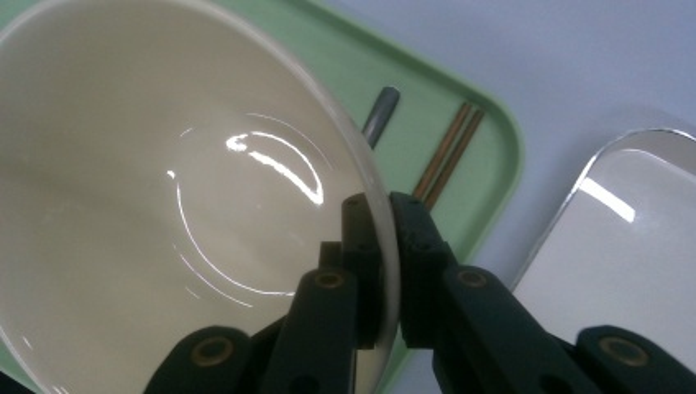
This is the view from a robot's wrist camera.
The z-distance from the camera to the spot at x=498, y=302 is 6 centimetres.
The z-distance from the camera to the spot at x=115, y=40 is 10 centimetres.
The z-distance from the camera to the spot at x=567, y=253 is 18 centimetres.
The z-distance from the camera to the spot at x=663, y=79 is 18 centimetres.
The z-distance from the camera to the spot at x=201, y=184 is 15 centimetres.
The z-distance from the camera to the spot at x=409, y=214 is 9 centimetres.
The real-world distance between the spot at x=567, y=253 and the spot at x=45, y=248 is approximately 23 centimetres.
